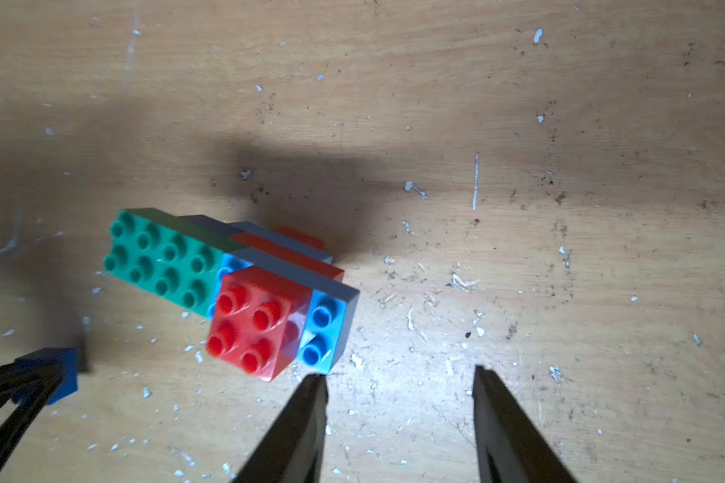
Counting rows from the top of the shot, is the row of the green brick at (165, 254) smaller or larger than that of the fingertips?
smaller
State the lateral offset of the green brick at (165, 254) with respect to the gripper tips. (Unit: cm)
10.6 centimeters to the left
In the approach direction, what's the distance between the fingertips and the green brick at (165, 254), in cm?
6.6 centimeters
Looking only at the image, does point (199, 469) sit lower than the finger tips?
yes
